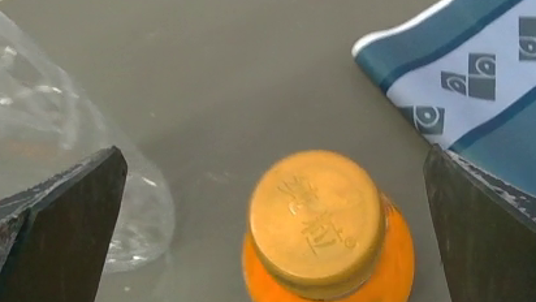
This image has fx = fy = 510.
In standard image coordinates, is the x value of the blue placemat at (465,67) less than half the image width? no
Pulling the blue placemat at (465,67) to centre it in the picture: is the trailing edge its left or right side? right
